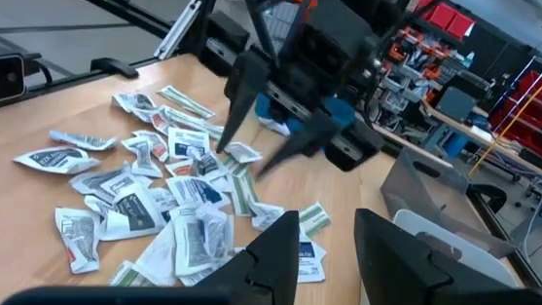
### Would the gripper still be short of the small white packet at pixel column 136, row 144 after advancing 49 centimeters in the direction it points?
Nope

### By how much should the gripper move forward to bring its tips level with the white printed packet at pixel column 93, row 144?
~21.2 centimeters

### How far left or right of the fingertips is the small white packet at pixel column 136, row 144?
Left 18.7 centimeters

